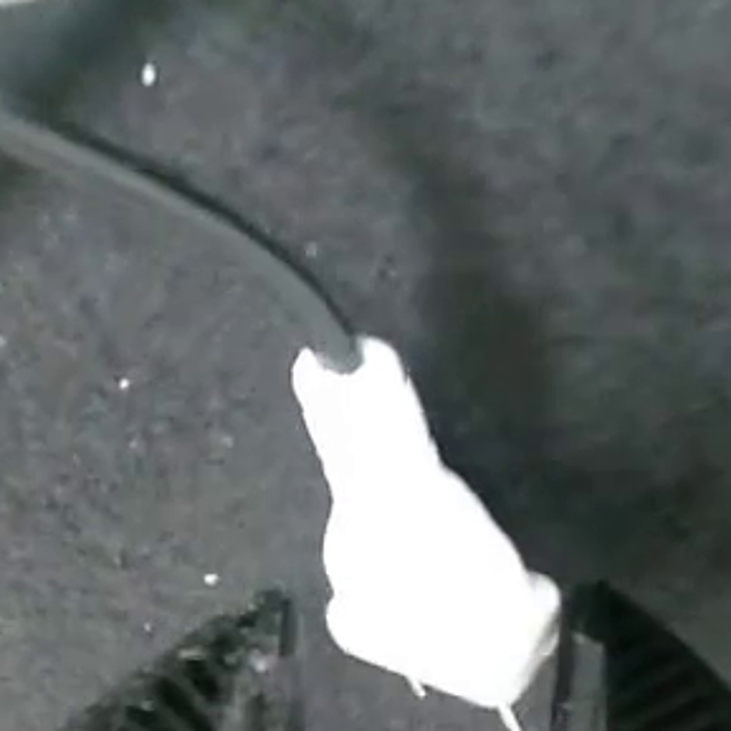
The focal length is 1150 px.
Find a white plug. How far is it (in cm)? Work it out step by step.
Pixel: (438, 600)
Edges: (332, 595), (474, 498)
Apparent size = √((474 - 332)² + (595 - 498)²) = 172 px
Physical size ≈ 1.8 cm
Depth = focal length × physical size / apparent size = 1150 × 1.8 / 172 = 12.0 cm
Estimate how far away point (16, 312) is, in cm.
11.5
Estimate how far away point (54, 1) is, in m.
0.093
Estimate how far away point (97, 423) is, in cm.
12.3
